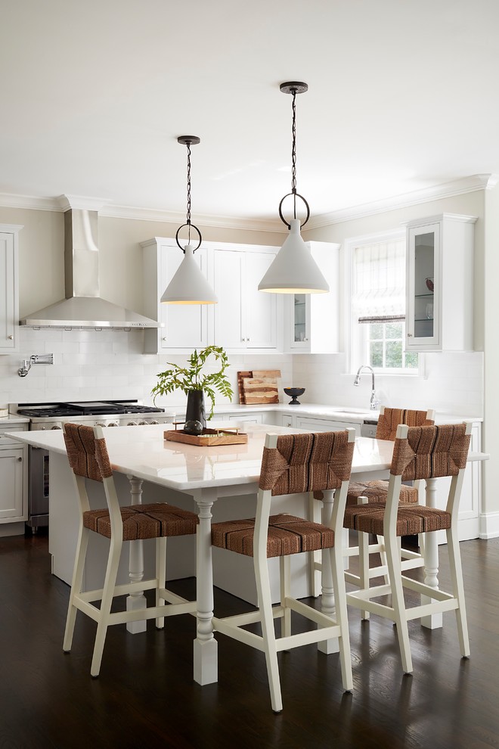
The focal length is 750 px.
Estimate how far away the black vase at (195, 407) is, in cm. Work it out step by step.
Edge pixels: (201, 390), (201, 430)
Physical size: about 22.1 cm
Size in pixels = 430 - 390 = 40 px
Distance from the camera = focal length * physical size / size in pixels = 750 * 22.1 / 40 = 414.4 cm
